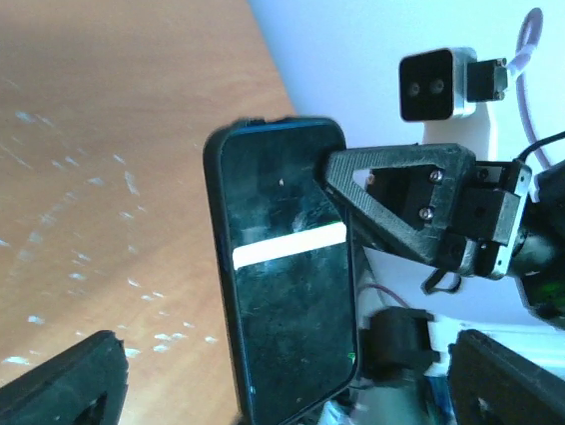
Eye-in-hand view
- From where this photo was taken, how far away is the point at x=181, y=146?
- Relative to the camera, the point at x=181, y=146 sits at a depth of 424 millimeters.
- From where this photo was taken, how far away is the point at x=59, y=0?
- Relative to the camera, the point at x=59, y=0 sits at a depth of 340 millimeters.
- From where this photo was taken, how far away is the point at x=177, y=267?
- Relative to the camera, the point at x=177, y=267 sits at a depth of 370 millimeters.
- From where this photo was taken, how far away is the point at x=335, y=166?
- Relative to the camera, the point at x=335, y=166 sits at a depth of 185 millimeters.
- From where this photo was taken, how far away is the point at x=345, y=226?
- Relative to the camera, the point at x=345, y=226 sits at a depth of 201 millimeters.
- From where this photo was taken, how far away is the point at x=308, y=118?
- Relative to the camera, the point at x=308, y=118 sits at a depth of 179 millimeters.
